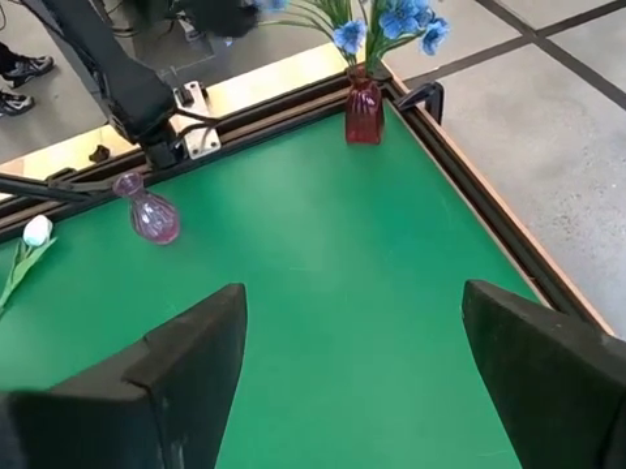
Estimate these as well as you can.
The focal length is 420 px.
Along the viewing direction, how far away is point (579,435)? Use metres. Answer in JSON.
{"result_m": 0.067}
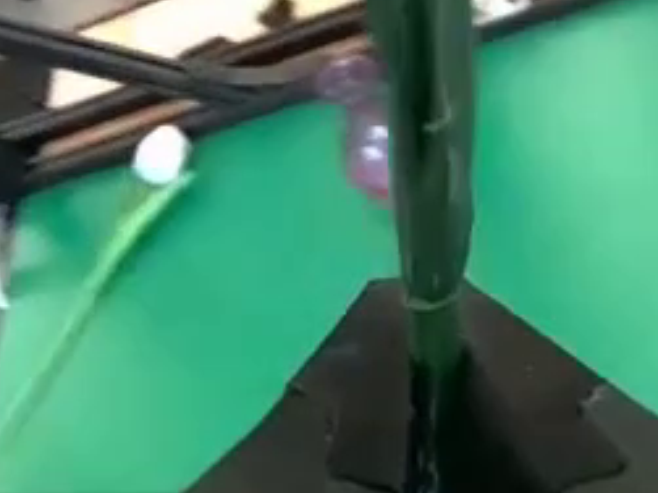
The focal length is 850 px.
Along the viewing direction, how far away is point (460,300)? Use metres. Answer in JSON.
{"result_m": 0.094}
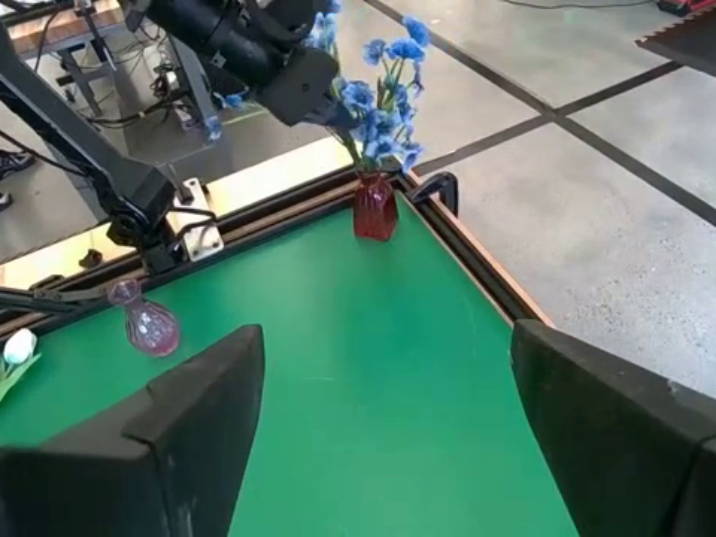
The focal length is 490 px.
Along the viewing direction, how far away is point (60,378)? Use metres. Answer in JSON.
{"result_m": 0.600}
